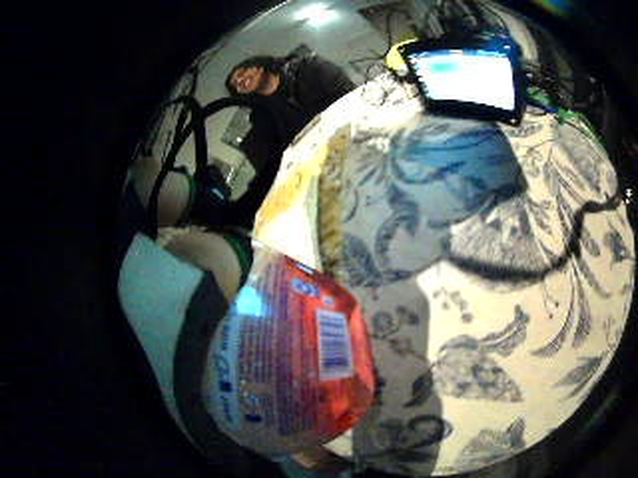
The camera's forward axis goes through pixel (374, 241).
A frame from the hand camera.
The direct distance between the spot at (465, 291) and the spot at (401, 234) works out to 7.1 cm.
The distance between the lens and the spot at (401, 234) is 14.1 cm.
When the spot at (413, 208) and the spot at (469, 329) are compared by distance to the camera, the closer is the spot at (469, 329).
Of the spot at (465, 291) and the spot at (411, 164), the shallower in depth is the spot at (465, 291).
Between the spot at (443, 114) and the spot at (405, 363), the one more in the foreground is the spot at (405, 363).
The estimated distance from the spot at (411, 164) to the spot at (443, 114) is 8.9 cm.
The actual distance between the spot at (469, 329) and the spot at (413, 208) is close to 11.0 cm.
